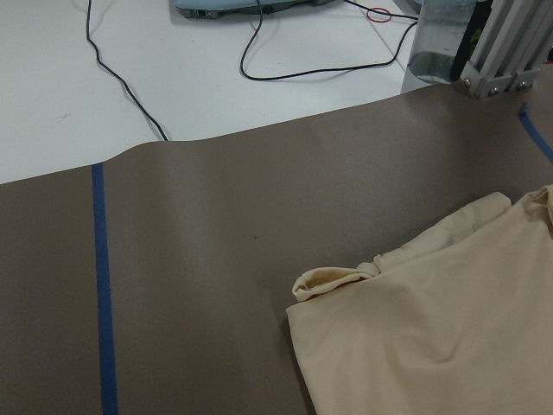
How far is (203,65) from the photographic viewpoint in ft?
1.986

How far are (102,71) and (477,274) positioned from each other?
1.875ft

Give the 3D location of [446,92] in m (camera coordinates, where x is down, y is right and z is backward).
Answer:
(-0.118, 0.171, -0.405)

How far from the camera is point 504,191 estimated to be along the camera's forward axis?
1.130ft

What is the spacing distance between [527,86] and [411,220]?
20.7 cm

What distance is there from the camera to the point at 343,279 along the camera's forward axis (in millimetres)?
288

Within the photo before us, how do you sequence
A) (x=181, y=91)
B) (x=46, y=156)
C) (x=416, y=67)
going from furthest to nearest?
(x=181, y=91), (x=46, y=156), (x=416, y=67)

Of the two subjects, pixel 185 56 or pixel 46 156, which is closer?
pixel 46 156

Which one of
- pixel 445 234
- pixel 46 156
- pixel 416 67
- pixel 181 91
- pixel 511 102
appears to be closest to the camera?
pixel 445 234

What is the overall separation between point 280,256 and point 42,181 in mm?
224

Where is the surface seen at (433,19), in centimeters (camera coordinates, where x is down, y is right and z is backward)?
(-19.1, 15.7, -40.2)

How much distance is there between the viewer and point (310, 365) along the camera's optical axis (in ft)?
0.877

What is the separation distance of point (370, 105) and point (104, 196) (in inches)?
10.38

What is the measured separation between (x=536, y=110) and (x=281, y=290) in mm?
311

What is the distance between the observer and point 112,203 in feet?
1.124

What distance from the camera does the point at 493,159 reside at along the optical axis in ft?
1.184

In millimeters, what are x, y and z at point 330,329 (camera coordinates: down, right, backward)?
(84, 37, -281)

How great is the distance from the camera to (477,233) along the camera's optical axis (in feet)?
1.042

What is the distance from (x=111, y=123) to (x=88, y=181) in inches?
8.51

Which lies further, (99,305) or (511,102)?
(511,102)

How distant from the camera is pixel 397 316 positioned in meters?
0.285

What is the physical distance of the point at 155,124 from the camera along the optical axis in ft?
1.761

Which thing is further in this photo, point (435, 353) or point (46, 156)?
point (46, 156)
